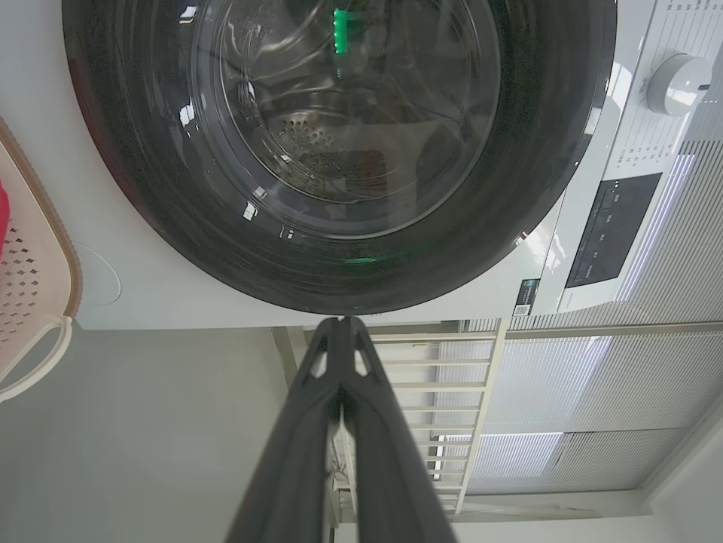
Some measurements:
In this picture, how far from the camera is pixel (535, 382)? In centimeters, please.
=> Approximately 209.1 centimeters.
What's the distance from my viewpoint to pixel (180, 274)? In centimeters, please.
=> It's 48.3 centimeters away.
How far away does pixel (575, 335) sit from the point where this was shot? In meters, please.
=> Maybe 1.865 meters.
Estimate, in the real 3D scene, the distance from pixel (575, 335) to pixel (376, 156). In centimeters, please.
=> approx 185.0 centimeters
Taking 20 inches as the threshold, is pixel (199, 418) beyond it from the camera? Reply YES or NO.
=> YES.
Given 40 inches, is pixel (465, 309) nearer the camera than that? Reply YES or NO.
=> YES.
